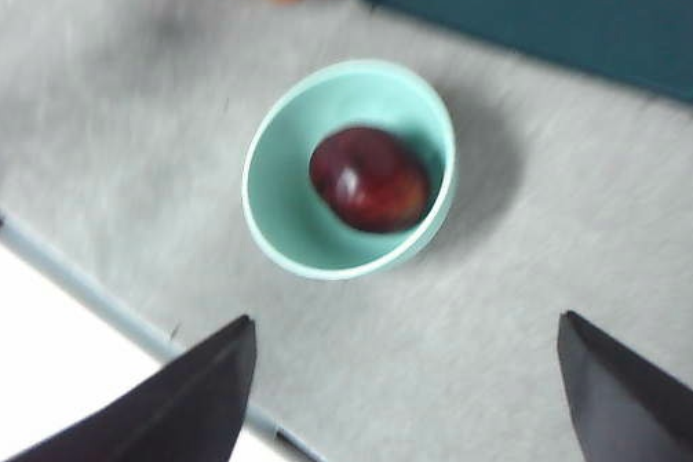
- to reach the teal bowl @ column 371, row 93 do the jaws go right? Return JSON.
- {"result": false}
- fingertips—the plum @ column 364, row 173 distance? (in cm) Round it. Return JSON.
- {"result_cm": 20}
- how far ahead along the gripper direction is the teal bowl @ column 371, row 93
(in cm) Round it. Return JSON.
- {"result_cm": 24}
